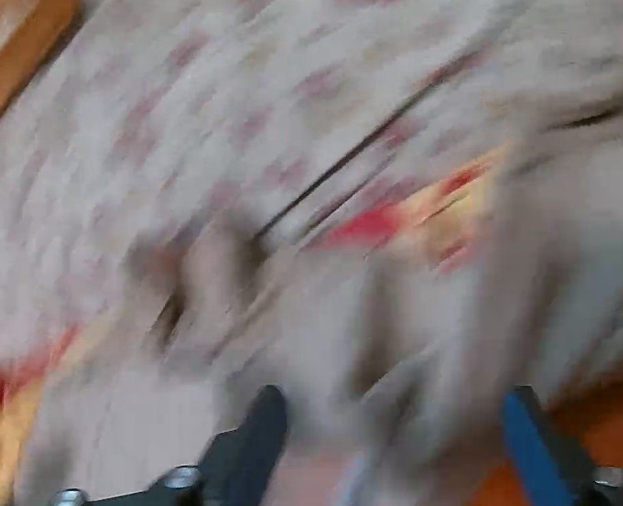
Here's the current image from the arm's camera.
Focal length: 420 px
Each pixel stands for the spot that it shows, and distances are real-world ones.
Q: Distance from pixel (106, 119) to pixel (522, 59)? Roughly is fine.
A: The straight-line distance between pixel (522, 59) and pixel (106, 119) is 38 cm.
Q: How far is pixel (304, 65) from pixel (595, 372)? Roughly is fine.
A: Measured point to point, pixel (304, 65) and pixel (595, 372) are 29 cm apart.
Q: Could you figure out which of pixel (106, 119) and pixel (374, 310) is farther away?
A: Of pixel (106, 119) and pixel (374, 310), the one with the larger depth is pixel (106, 119).
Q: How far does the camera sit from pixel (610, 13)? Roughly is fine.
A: The depth of pixel (610, 13) is 22 cm.
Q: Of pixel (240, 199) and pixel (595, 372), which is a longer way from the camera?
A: Given pixel (240, 199) and pixel (595, 372), the farther one from the lens is pixel (240, 199).
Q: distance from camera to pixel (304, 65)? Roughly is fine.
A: The image puts pixel (304, 65) at a depth of 30 cm.
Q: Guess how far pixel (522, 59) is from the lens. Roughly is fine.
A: In camera coordinates, pixel (522, 59) has a depth of 25 cm.
